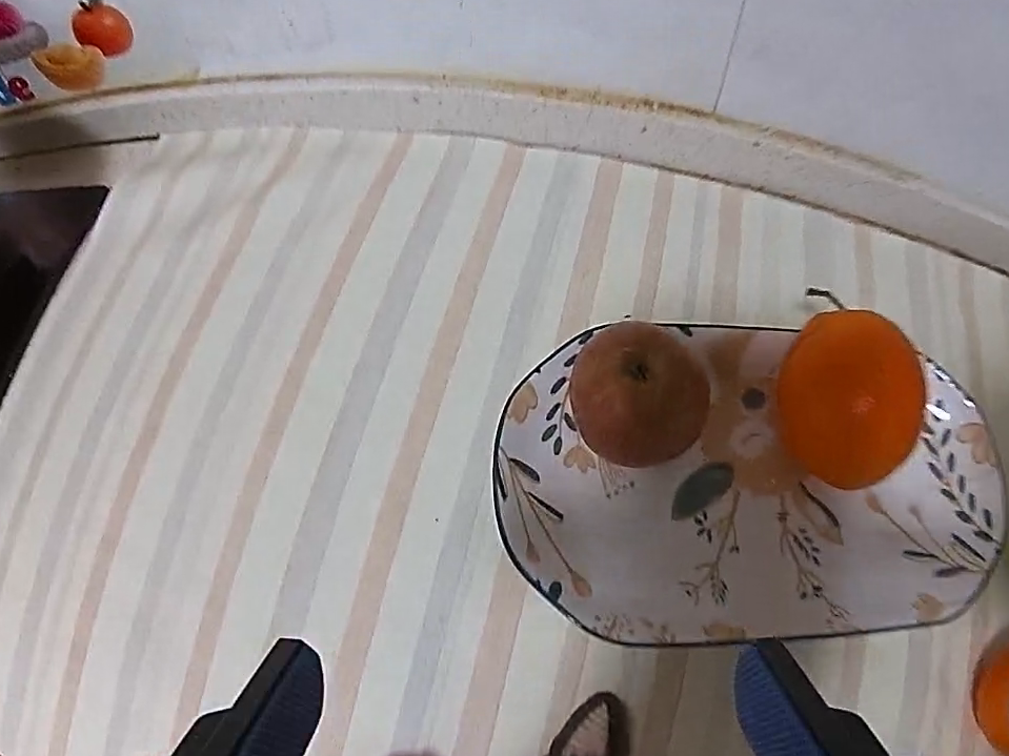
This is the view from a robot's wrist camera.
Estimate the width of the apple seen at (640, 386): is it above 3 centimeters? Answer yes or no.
yes
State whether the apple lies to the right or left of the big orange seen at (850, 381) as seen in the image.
left
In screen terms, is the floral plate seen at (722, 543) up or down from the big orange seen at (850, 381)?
down
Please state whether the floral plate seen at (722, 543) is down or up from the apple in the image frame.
down
